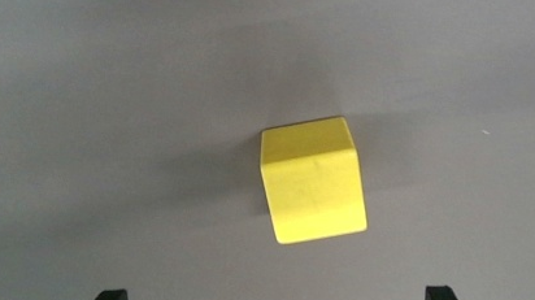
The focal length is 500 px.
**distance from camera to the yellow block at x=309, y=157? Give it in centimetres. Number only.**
25.7

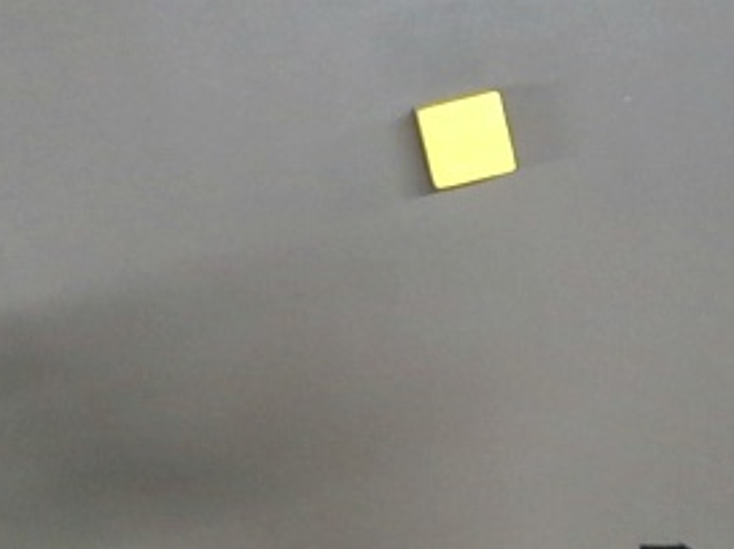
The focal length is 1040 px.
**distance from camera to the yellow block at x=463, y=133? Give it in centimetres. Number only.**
63.0

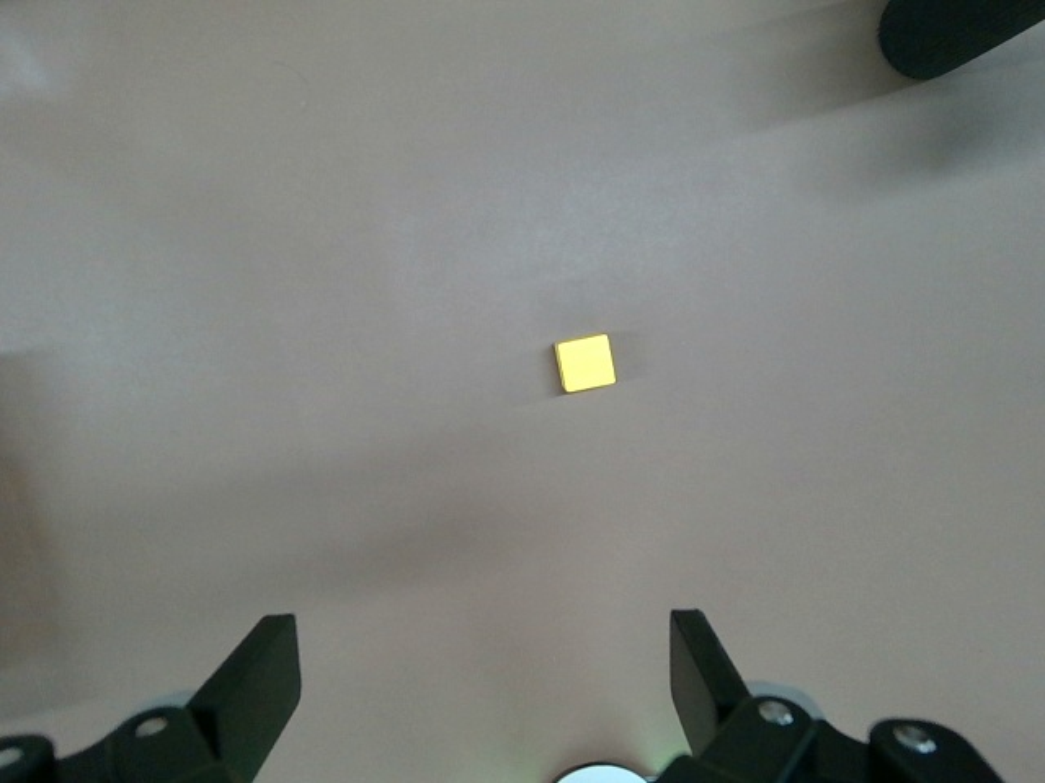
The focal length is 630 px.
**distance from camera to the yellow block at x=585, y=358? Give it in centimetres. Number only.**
63.1

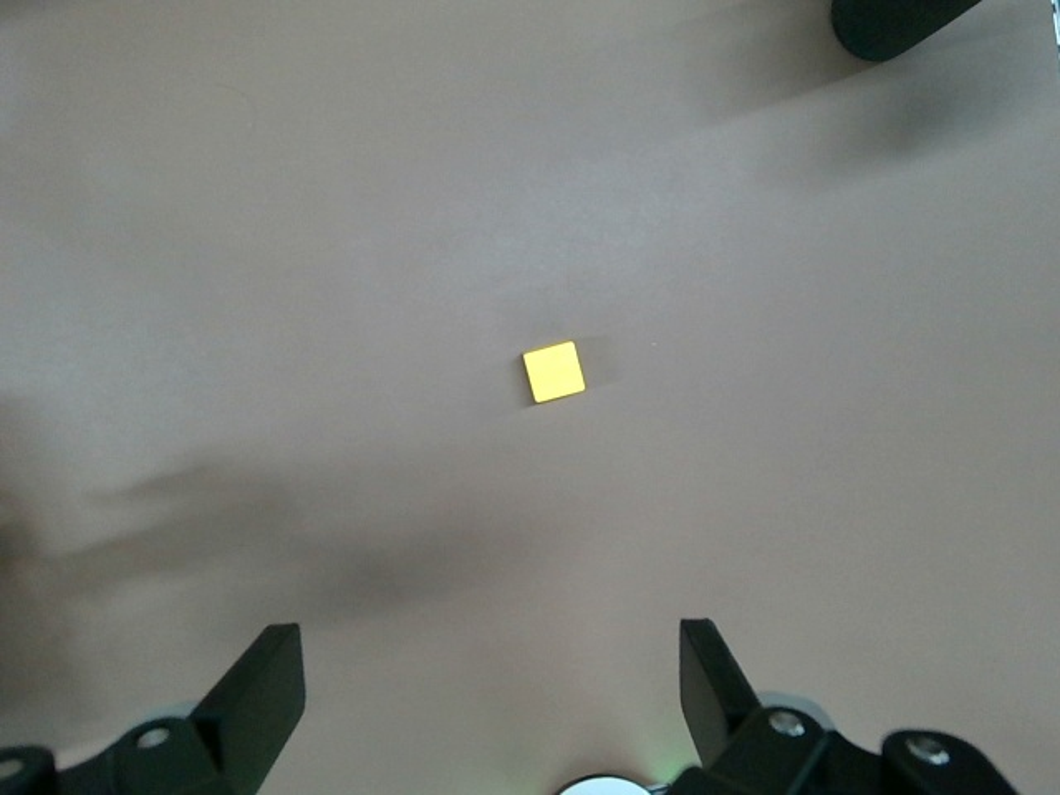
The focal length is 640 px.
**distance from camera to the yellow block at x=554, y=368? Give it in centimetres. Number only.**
62.9

